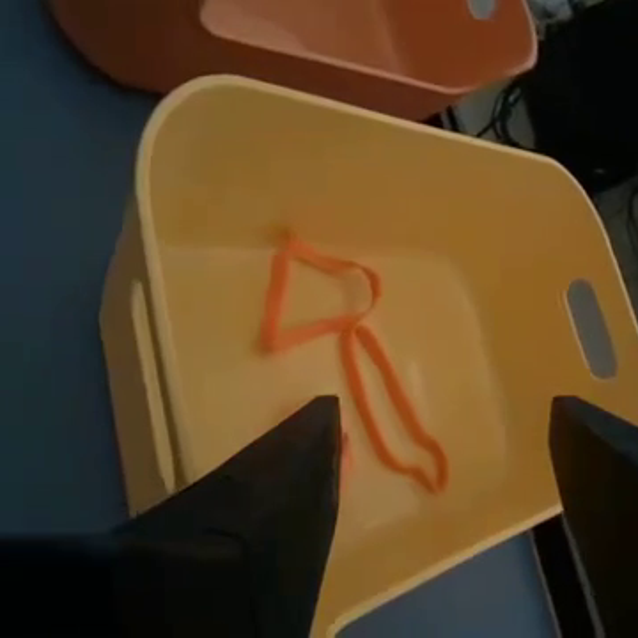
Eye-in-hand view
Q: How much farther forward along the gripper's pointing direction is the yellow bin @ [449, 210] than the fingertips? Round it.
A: 0.16 m.
